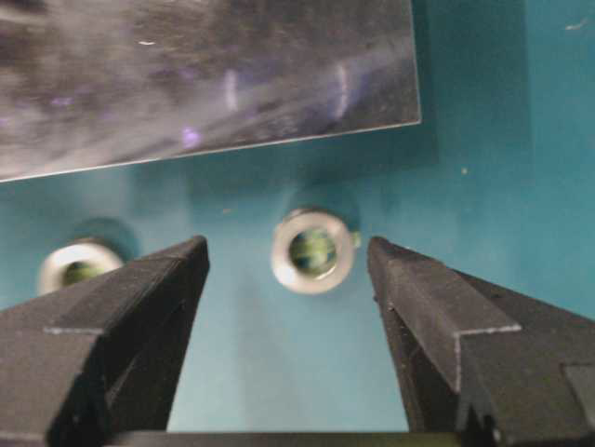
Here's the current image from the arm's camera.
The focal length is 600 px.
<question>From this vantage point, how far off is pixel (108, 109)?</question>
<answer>roughly 6.1 inches</answer>
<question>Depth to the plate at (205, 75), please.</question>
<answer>roughly 6.1 inches</answer>
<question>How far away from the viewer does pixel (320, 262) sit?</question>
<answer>roughly 7.6 inches</answer>
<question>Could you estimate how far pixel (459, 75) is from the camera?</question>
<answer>roughly 7.1 inches</answer>
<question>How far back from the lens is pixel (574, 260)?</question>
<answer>roughly 7.6 inches</answer>
